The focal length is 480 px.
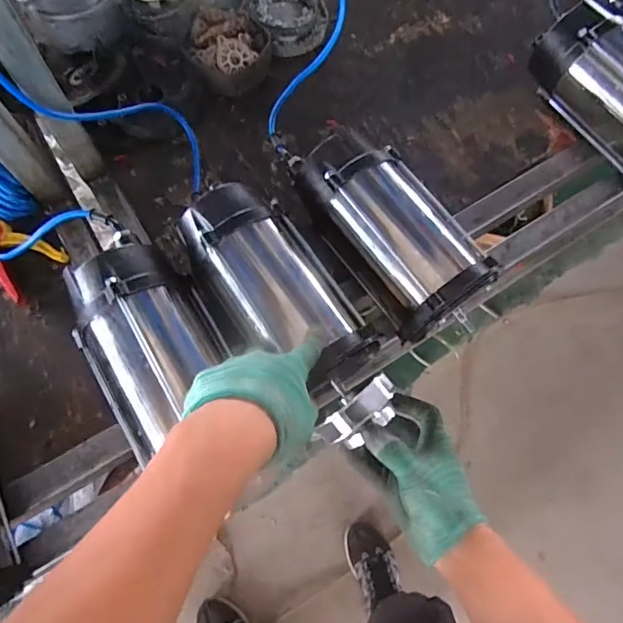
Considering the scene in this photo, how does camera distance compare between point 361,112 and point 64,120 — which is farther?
point 361,112

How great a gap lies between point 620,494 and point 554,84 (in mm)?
1228

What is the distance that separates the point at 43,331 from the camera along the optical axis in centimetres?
60.7

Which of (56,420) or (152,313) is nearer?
(152,313)

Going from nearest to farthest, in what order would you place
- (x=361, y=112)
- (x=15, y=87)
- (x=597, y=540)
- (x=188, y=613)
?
(x=15, y=87) < (x=361, y=112) < (x=188, y=613) < (x=597, y=540)

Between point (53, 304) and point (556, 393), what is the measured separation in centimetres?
141.1

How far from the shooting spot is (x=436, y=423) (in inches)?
20.04

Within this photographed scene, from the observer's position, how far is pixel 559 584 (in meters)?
1.296

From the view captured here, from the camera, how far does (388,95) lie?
30.56 inches

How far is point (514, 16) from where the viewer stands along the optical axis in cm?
81.8

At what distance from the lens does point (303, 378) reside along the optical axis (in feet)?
1.250

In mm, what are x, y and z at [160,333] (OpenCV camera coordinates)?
(-160, 23, 508)

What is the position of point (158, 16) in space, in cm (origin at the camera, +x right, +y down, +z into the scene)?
(-23.7, -45.7, 72.7)

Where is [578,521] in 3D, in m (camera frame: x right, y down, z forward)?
(0.754, 0.592, 1.358)

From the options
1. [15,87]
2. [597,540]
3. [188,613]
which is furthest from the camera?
[597,540]

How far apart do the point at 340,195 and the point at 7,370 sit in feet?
1.512

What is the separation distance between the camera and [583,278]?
156.0 cm

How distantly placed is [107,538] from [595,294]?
1694mm

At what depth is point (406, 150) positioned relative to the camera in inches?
28.49

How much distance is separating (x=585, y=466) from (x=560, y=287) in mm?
551

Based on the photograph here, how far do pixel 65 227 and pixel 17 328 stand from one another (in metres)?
0.146

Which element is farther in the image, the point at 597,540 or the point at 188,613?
the point at 597,540

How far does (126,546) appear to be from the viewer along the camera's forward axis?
24.6 cm
